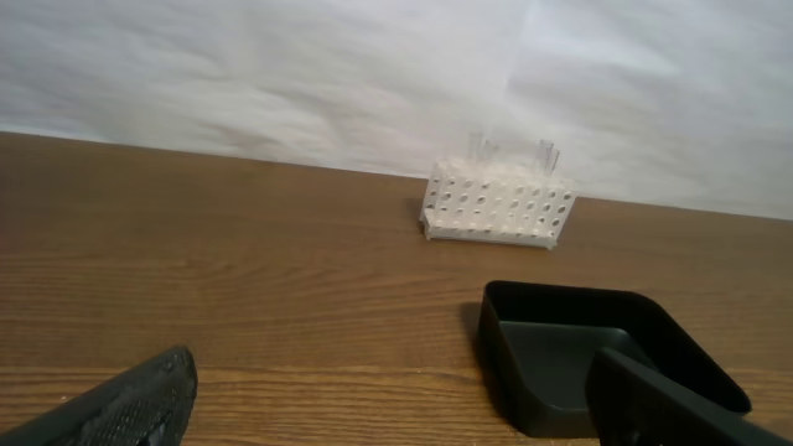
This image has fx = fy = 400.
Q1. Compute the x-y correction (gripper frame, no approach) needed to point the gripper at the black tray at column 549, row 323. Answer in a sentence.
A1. The alignment correction needed for the black tray at column 549, row 323 in gripper coordinates is 149 mm to the right and 200 mm down.

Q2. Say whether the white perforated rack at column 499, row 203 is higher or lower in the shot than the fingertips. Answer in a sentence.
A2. In the shot, the white perforated rack at column 499, row 203 appears higher than the fingertips.

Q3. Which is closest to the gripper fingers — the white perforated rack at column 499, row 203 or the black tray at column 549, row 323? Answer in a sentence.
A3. The black tray sits closer.

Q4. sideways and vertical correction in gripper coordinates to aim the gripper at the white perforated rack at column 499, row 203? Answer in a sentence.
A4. Go 113 mm to the right and 124 mm down.

